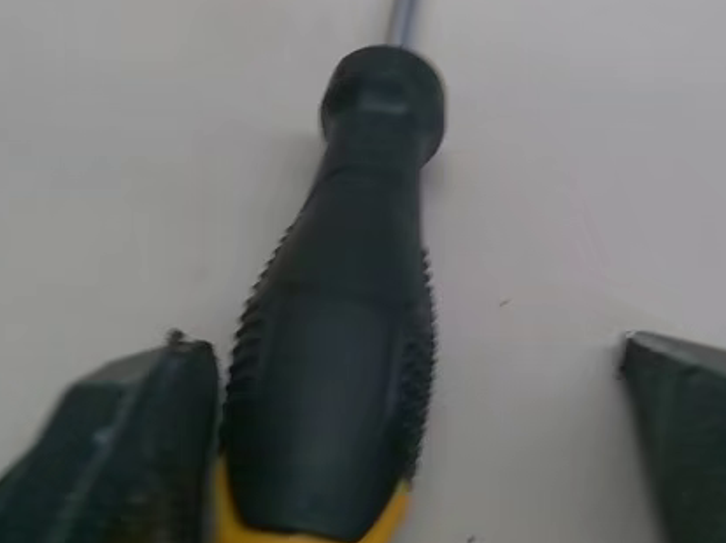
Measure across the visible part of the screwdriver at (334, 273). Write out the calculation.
True size ≈ 2.1 cm
Edges: (271, 262), (429, 291)
Size in the image = sqrt((429 - 271)^2 + (291 - 262)^2) = 161 px
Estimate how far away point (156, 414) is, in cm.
7.1
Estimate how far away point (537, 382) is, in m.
0.103
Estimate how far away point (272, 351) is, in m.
0.085
